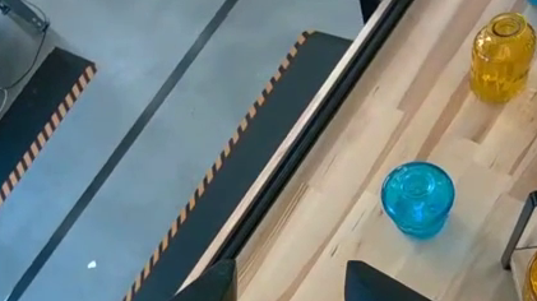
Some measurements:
If the gripper is at the image centre, which way, left or right, must it move in the image to get away from the small amber vase at (x=504, y=45)?
Left.
If you kept only the pixel columns with index below width / 2, would the small amber vase at (x=504, y=45) still be visible?
No.
Suppose the planner mirrors the frame horizontally. Which side, right or left, holds the blue vase at (x=419, y=189)?
Left.
Scrolling through this picture from its upper end, which of the blue vase at (x=419, y=189) or the small amber vase at (x=504, y=45) do you come across first?
The small amber vase.
